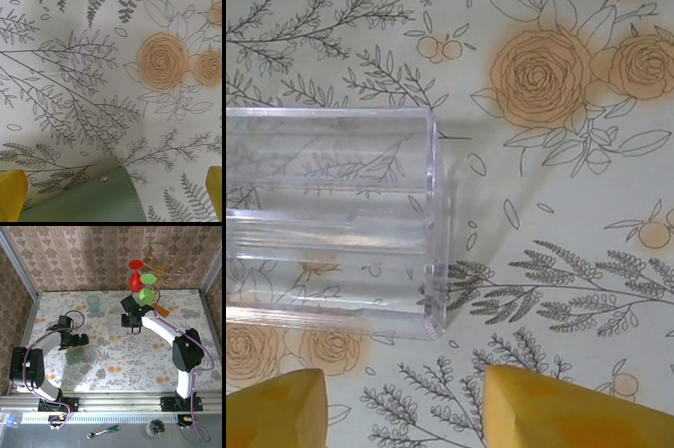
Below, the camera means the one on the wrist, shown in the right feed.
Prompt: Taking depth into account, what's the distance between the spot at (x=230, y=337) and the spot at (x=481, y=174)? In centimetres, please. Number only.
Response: 13.3

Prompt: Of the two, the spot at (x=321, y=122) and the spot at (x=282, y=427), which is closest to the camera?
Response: spot at (x=282, y=427)

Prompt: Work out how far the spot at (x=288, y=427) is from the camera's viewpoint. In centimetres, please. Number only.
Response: 6.8

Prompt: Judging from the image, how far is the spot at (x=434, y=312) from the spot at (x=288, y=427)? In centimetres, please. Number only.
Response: 14.0

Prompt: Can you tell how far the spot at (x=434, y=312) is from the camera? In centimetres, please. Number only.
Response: 20.7

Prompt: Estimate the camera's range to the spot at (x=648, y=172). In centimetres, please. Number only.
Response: 20.3

